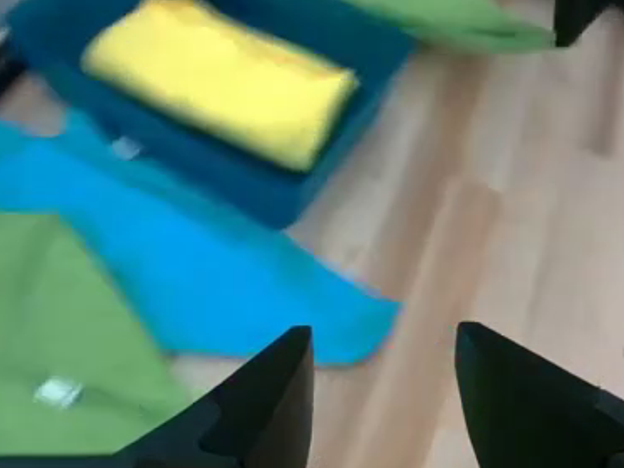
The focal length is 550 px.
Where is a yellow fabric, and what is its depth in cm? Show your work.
Pixel: (235, 81)
Endpoints: (115, 24), (331, 125)
Span in pixels = √((331 - 115)² + (125 - 24)²) = 238 px
Actual span ≈ 19.9 cm
Distance from the camera = focal length × actual span / span in pixels = 550 × 19.9 / 238 = 46.0 cm
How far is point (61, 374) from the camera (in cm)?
33.3
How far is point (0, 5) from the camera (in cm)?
165.9
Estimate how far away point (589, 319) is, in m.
0.41
